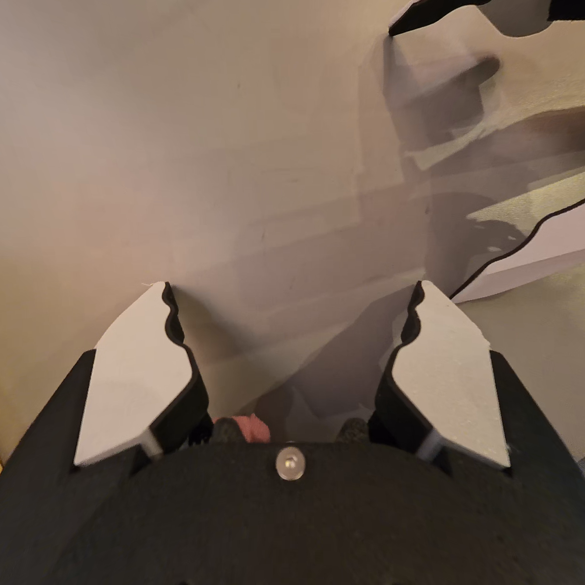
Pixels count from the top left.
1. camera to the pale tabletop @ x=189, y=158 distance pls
5.6 in
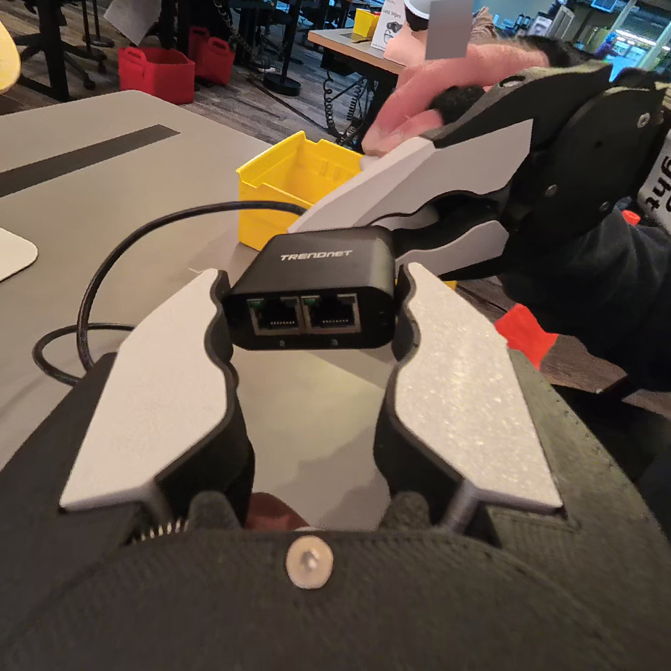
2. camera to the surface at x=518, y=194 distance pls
6.8 in
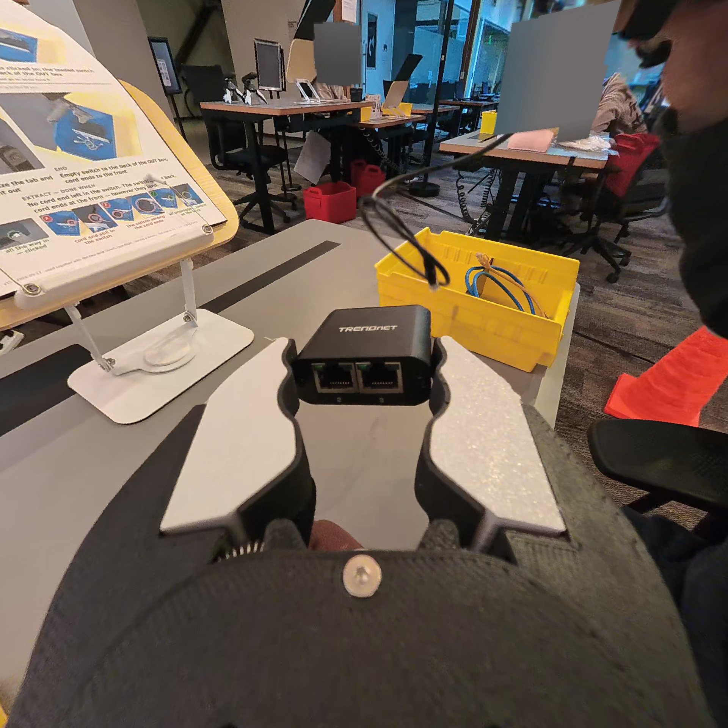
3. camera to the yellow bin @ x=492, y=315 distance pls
16.9 in
